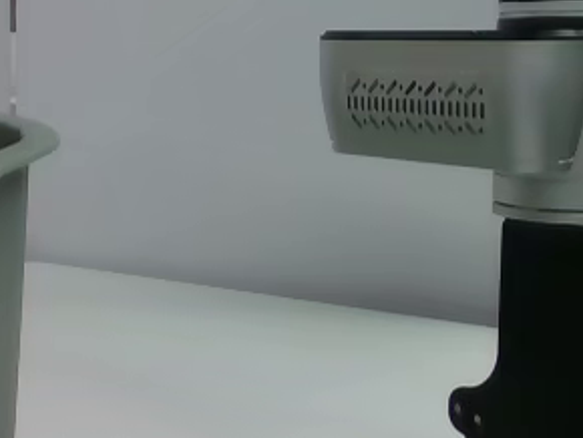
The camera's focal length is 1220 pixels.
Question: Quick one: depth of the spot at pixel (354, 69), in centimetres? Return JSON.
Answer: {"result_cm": 40.8}

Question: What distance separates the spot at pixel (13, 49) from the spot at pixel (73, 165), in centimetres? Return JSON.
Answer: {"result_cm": 9.0}

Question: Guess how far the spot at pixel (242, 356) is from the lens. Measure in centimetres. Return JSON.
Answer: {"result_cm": 70.9}

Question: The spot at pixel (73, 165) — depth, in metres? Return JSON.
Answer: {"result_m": 0.857}

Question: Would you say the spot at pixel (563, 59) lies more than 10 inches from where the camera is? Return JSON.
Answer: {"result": true}

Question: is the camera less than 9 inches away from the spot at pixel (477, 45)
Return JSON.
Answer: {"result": false}

